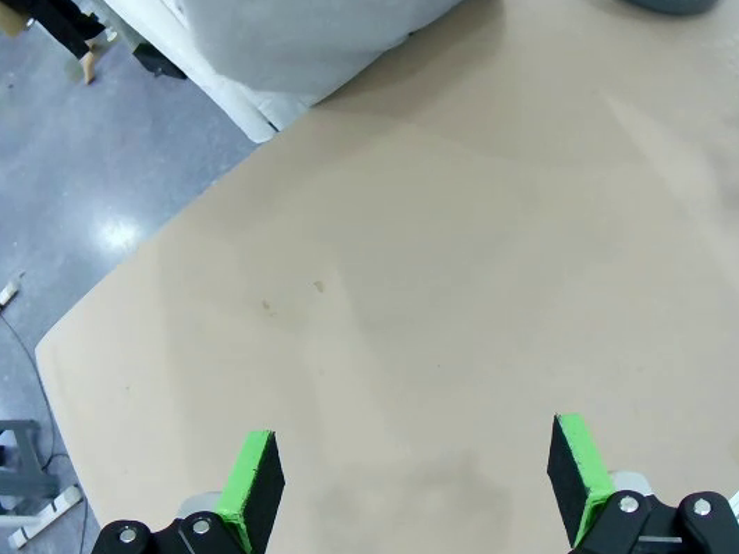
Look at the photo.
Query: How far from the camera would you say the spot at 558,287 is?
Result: 429 millimeters.
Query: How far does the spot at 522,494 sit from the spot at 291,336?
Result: 258 millimeters.
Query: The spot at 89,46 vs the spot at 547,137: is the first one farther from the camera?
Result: Yep.
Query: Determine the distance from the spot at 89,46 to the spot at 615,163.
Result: 2358 millimeters.
